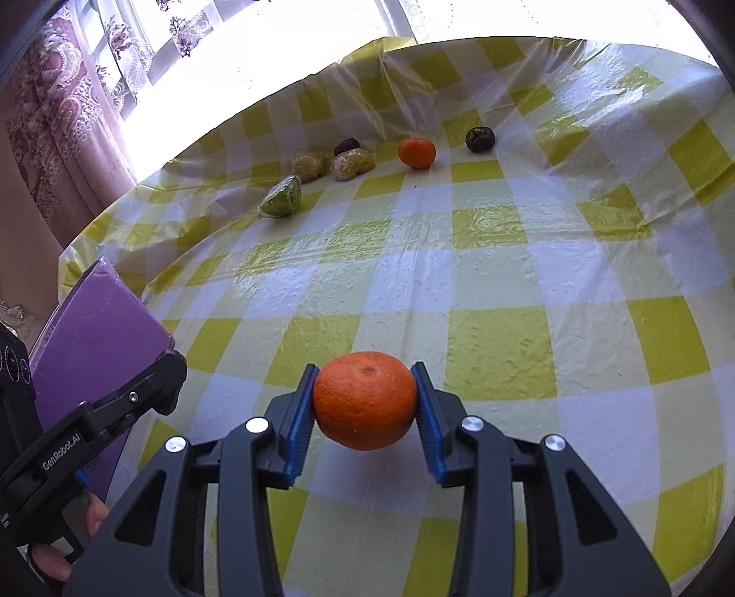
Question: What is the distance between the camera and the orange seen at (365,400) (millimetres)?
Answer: 91mm.

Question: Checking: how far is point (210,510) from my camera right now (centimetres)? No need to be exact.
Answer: 12cm.

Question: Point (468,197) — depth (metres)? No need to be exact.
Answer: 0.24m.

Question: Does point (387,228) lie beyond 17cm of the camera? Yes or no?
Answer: Yes.

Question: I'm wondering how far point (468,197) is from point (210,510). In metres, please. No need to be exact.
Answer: 0.32m.

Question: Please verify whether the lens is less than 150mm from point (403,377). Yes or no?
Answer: Yes.

